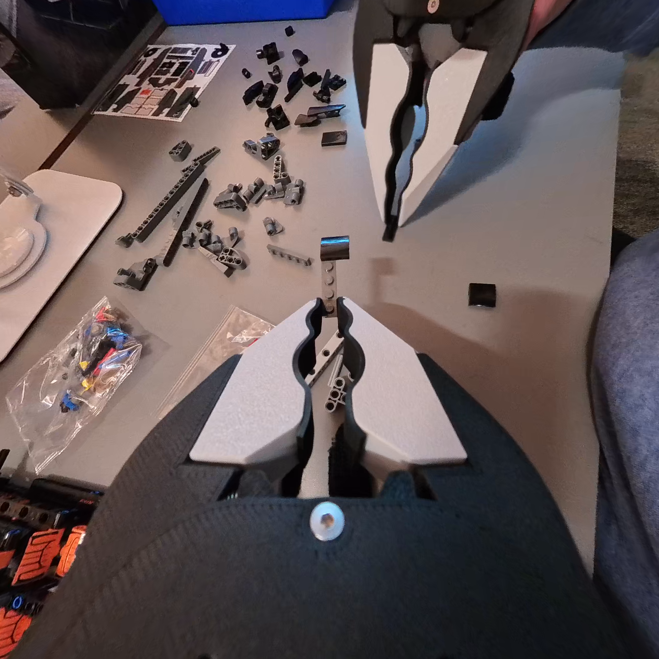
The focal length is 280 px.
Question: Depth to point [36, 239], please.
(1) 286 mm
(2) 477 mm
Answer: (1)

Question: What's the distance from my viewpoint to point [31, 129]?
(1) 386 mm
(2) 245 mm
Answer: (1)

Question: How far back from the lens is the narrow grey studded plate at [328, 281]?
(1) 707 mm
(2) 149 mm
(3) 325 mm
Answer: (2)

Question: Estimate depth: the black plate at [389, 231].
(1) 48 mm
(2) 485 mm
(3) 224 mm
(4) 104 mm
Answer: (3)

